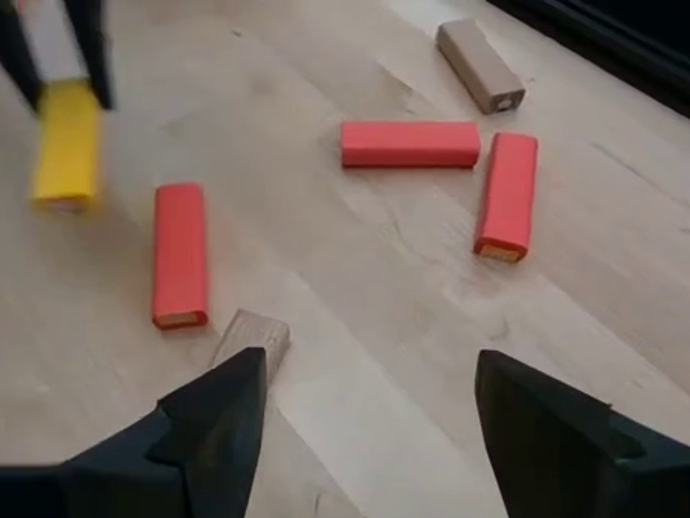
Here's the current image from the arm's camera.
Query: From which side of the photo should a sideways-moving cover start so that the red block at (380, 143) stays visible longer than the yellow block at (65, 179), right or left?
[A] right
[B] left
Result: B
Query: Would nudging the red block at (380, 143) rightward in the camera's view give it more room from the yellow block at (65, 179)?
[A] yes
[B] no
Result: A
